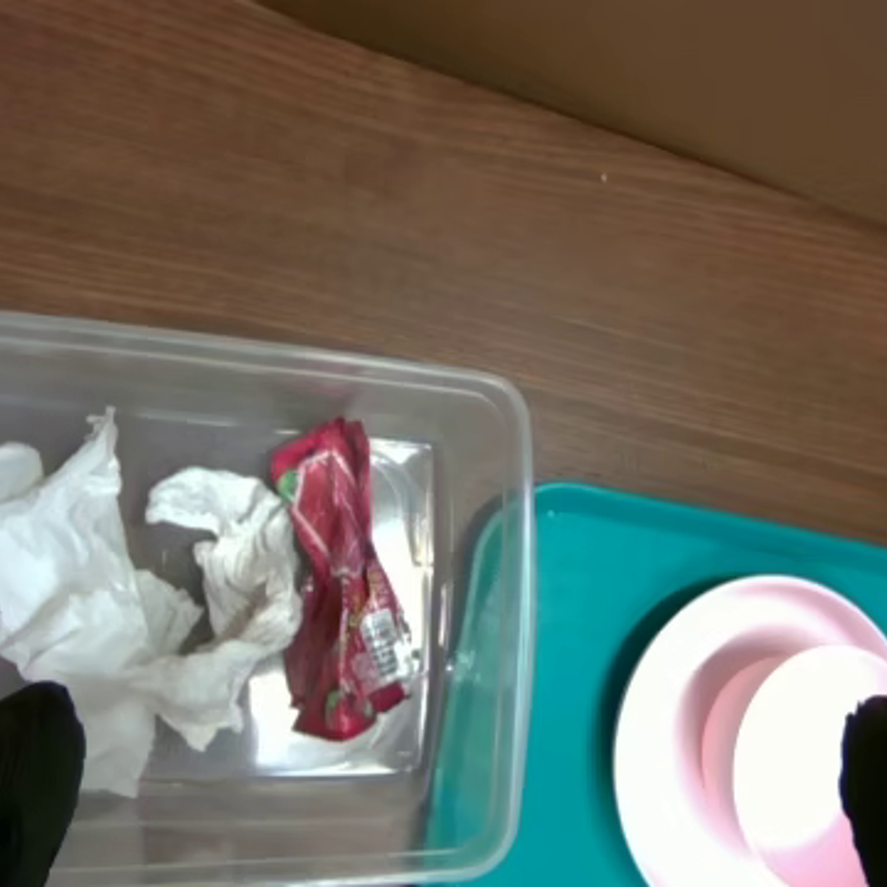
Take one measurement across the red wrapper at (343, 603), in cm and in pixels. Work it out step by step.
Physical size ≈ 13.3 cm
Edge pixels: (330, 422), (353, 735)
Size in the image = √((353 - 330)² + (735 - 422)²) = 314 px
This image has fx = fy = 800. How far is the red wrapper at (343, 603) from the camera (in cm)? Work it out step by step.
Depth = focal length · physical size / size in the image = 800 · 13.3 / 314 = 33.9 cm
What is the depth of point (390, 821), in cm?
36.9
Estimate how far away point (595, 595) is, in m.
0.421
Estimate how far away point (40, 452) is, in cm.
35.0
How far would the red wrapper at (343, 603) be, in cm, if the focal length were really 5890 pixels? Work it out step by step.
Depth = focal length · physical size / size in the image = 5890 · 13.3 / 314 = 249.5 cm
